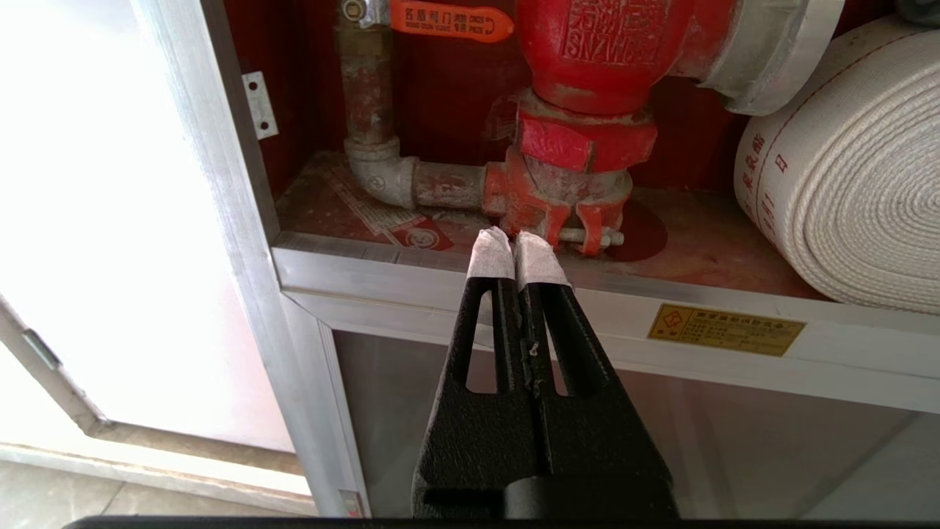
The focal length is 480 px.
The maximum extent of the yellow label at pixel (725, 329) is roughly 9.2 cm.
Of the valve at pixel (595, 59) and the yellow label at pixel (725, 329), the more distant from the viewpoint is the yellow label.
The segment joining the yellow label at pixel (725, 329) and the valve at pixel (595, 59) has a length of 19.4 cm.
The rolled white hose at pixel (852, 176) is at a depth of 28.3 cm.
